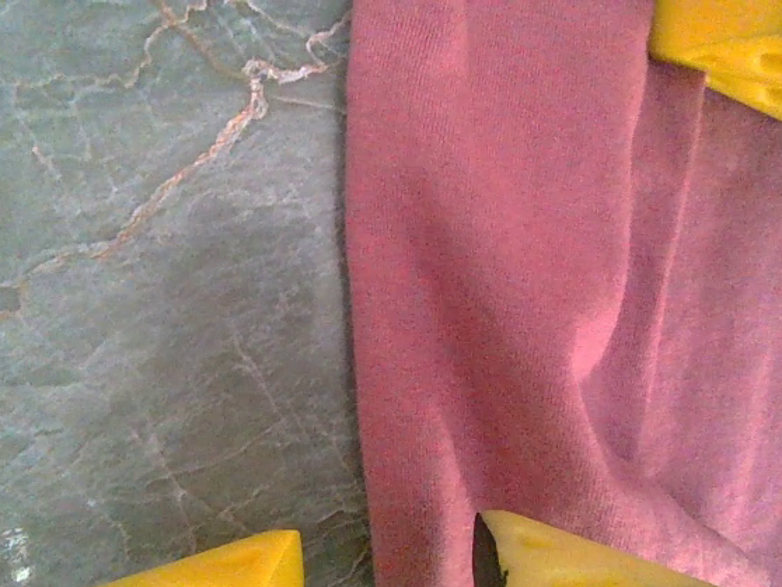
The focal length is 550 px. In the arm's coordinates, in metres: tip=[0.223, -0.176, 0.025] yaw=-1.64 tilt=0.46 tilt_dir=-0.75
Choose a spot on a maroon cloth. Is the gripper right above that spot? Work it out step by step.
Maroon cloth: pixel (590, 244)
Where the gripper would land: (363, 505)
Error right in the picture ~ 0.048 m
Error up in the picture ~ 0.051 m
Picture right, in the arm's axes = (cos(yaw), sin(yaw)) = (cos(-1.64), sin(-1.64)) = (-0.069, -0.998)
Picture up, in the arm's axes = (-sin(yaw), cos(yaw)) = (0.998, -0.069)
Move = error right * picture right + error up * picture up = 0.048 * (-0.069, -0.998) + 0.051 * (0.998, -0.069) = (0.048, -0.051) m
New position = tip + move = (0.223, -0.176) + (0.048, -0.051) = (0.271, -0.227) m
Length of the move = sqrt(0.048**2 + (-0.051)**2) = 0.070 m
Lined up (within 0.02 m)? 0.070 >= 0.02, so no
